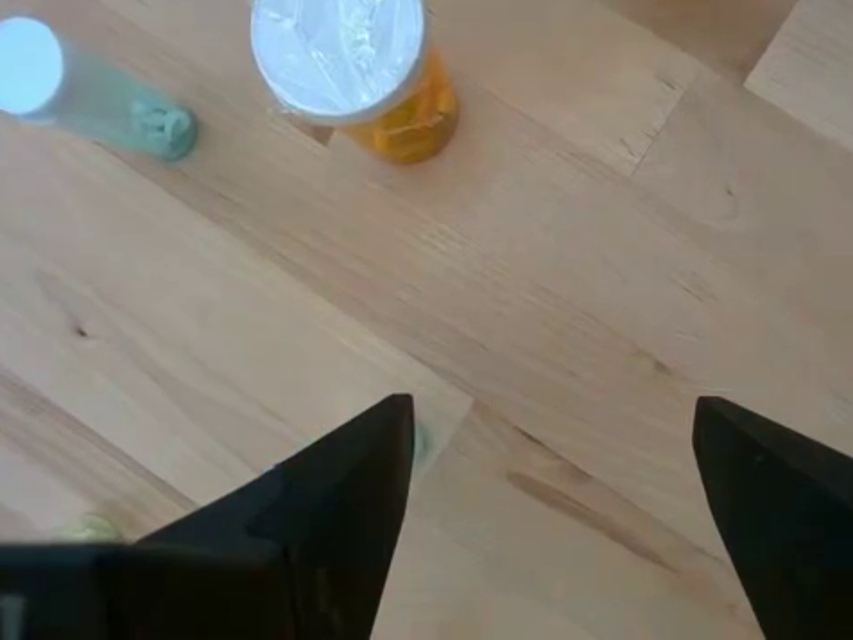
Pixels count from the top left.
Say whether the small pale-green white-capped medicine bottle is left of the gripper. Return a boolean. True
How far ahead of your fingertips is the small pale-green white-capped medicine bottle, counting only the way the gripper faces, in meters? 0.074 m
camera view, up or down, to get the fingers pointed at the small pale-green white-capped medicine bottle Up
